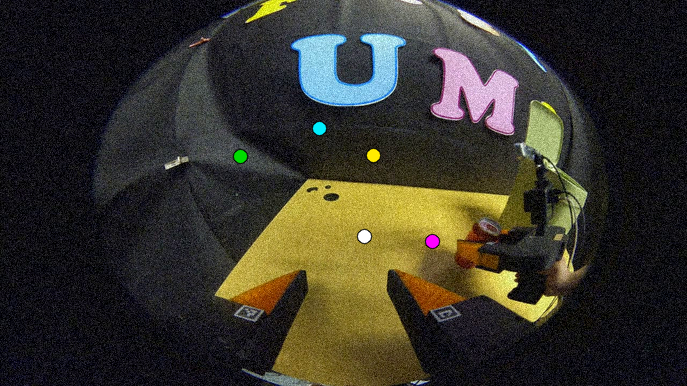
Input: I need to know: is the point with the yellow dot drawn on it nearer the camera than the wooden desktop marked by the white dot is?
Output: Nope.
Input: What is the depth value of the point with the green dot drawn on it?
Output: Roughly 55.2 centimetres.
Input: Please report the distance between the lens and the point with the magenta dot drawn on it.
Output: Close to 40.0 centimetres.
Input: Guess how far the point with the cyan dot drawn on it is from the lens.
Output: I'd say 51.1 centimetres.
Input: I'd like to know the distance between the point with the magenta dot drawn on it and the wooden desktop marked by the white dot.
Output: I get 18.3 centimetres.
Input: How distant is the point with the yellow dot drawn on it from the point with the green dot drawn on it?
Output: About 49.6 centimetres apart.
